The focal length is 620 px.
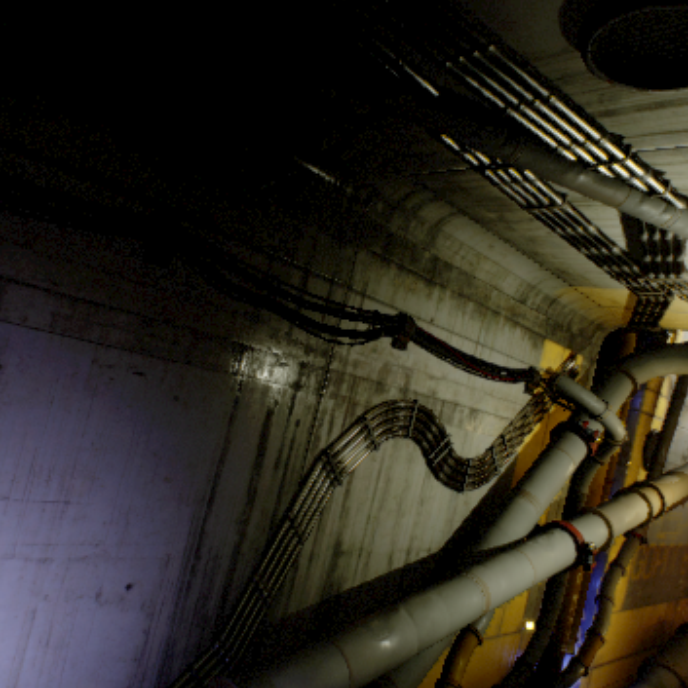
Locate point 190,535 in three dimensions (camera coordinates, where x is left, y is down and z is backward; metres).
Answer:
(1.33, 1.66, -5.33)

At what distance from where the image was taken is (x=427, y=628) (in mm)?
5858

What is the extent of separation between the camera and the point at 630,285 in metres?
7.60

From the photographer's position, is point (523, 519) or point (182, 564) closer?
point (182, 564)

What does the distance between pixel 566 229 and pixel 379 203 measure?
186 cm

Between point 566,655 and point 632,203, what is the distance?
9657mm

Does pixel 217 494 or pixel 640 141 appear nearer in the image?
pixel 640 141

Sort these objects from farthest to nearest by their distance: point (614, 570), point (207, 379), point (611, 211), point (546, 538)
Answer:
1. point (614, 570)
2. point (546, 538)
3. point (611, 211)
4. point (207, 379)

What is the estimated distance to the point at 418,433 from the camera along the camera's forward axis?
7.27 m

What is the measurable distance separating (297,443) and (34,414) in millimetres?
2482

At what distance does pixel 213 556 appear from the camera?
18.1ft

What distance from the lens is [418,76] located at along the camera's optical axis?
161 inches

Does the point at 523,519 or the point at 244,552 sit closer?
the point at 244,552

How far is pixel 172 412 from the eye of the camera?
5.08m

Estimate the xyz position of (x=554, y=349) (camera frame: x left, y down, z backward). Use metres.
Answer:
(-3.17, 0.10, -9.43)

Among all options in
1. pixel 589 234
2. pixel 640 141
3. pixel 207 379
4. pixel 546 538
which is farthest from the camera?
pixel 546 538

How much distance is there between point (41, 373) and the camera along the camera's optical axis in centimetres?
434

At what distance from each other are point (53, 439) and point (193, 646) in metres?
2.39

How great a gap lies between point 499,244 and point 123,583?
17.8ft

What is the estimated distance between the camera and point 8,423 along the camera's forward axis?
166 inches

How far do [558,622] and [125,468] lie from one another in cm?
846

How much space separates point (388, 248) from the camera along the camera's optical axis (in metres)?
6.65

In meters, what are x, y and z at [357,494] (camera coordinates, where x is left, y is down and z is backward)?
(-0.15, 1.65, -6.75)
